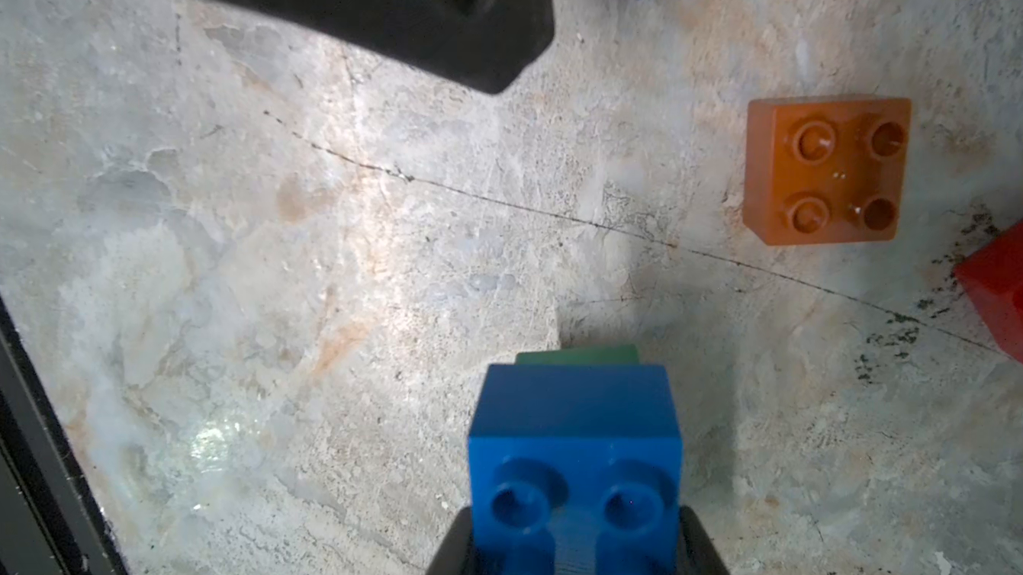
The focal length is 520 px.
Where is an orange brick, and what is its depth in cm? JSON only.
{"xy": [826, 150], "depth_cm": 11.6}
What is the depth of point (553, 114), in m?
0.14
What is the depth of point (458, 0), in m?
0.07
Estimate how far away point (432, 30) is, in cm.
7.3
